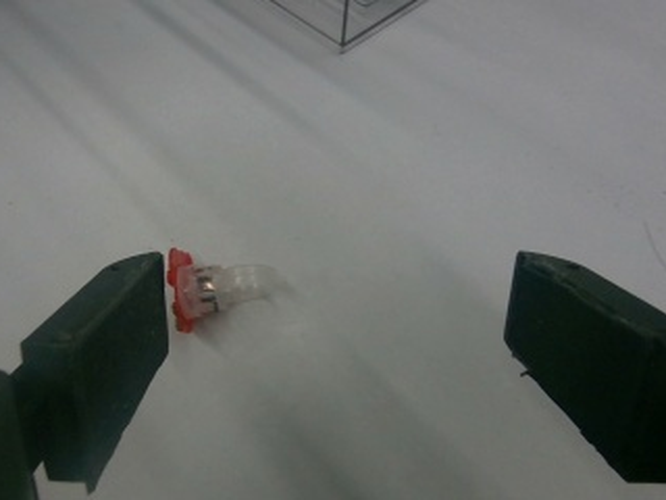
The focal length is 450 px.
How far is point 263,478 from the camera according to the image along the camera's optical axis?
4.83 inches

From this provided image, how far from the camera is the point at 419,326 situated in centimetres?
14.8

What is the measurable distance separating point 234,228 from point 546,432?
0.117 meters

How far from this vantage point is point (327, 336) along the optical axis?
14.5 centimetres

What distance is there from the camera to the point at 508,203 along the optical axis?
0.175 m

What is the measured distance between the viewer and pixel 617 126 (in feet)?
0.651

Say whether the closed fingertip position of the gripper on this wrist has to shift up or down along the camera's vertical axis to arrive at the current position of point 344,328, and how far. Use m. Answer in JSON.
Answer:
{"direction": "down", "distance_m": 0.019}

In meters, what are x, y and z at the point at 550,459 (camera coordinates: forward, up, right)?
(0.131, -0.058, 0.060)

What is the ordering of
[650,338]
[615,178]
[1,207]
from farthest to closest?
[615,178]
[1,207]
[650,338]

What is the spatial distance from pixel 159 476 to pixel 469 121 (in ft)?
0.570

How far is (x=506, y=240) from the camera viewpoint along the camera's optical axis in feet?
0.547

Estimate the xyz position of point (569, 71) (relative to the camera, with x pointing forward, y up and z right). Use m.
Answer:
(0.214, 0.081, 0.107)

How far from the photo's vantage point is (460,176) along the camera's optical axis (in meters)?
0.181

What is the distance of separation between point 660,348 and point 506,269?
0.095 meters

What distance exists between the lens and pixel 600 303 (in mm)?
78

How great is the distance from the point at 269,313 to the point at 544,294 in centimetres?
8.5

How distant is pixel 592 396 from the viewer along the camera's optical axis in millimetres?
79

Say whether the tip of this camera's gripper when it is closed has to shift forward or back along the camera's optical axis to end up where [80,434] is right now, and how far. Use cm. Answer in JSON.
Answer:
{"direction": "back", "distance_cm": 5.2}

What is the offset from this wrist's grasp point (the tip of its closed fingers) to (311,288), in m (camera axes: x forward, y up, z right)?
(0.040, -0.007, -0.007)

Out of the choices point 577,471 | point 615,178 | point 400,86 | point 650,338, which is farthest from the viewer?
point 400,86

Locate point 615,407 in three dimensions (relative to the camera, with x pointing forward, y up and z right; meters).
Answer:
(0.074, -0.025, 0.044)

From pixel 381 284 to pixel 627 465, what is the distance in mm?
90

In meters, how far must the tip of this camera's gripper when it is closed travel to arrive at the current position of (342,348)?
0.039

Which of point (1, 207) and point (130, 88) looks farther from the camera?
point (130, 88)

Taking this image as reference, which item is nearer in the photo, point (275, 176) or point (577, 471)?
point (577, 471)

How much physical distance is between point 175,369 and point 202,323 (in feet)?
0.054

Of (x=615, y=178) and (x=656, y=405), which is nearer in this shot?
(x=656, y=405)
